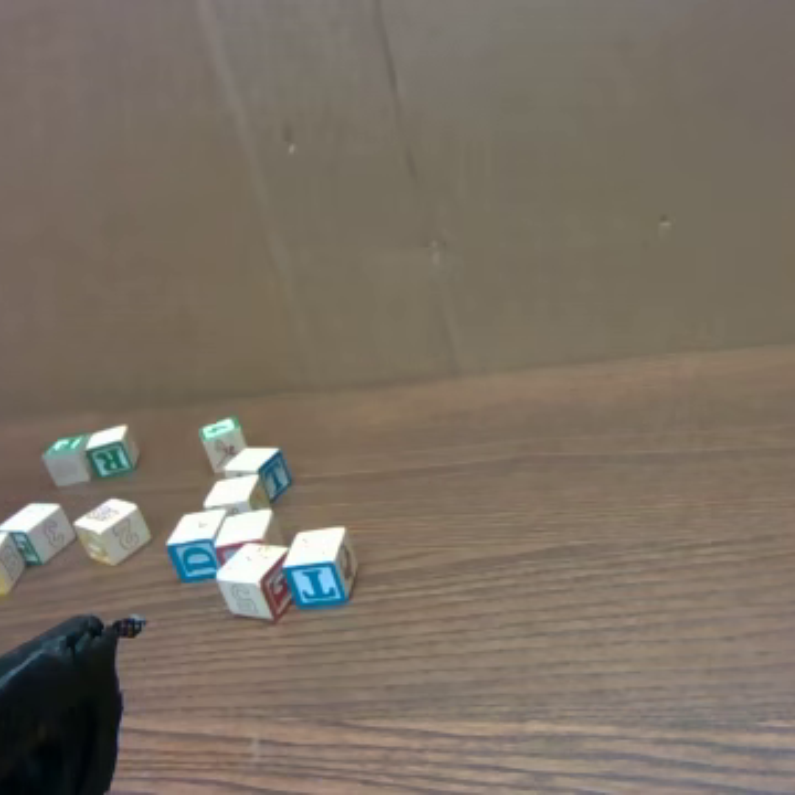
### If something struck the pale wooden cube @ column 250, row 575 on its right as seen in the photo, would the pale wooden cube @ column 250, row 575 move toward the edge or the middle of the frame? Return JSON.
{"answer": "the edge"}

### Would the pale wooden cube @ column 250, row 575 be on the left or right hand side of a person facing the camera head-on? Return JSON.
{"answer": "right"}

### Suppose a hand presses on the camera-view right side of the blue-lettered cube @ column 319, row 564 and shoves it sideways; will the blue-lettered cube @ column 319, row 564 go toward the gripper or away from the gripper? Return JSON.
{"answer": "away from the gripper"}

